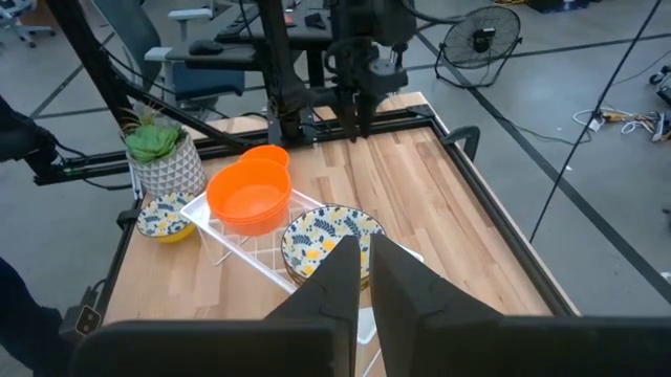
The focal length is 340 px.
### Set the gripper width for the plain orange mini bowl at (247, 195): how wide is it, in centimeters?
Just about 11.6 cm.

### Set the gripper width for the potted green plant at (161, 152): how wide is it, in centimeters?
Just about 13.0 cm.

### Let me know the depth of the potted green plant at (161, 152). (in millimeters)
I'd estimate 673 mm.

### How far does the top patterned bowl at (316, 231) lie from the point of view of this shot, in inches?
That's 17.0 in.

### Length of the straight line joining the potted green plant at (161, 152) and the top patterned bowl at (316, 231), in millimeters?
I get 419 mm.

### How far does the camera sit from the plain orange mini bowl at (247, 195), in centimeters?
Approximately 52.3 cm.

